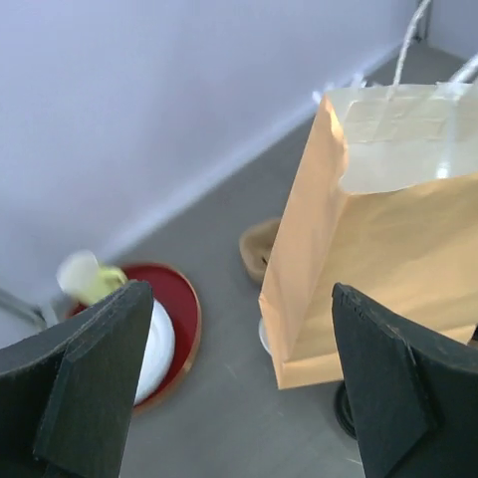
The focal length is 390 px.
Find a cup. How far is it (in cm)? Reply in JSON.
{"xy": [85, 279], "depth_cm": 74.8}
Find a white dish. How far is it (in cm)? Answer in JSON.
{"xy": [160, 344], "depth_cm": 68.9}
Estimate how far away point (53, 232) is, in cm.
79.2
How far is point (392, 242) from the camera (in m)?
0.277
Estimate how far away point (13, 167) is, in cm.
67.1
